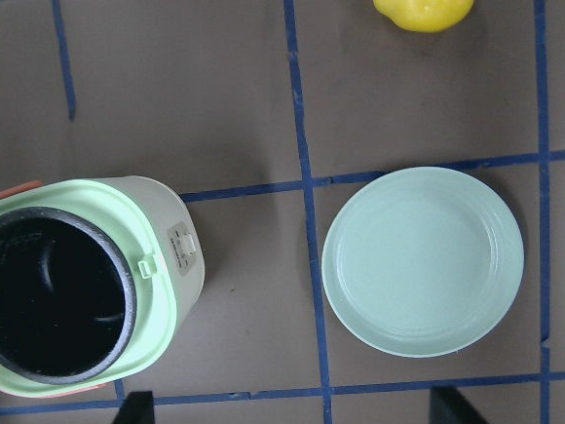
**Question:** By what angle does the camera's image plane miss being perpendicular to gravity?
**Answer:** 7 degrees

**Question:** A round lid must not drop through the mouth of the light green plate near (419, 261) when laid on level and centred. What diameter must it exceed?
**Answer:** 7.2 inches

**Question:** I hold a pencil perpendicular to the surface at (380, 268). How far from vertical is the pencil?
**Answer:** 3 degrees

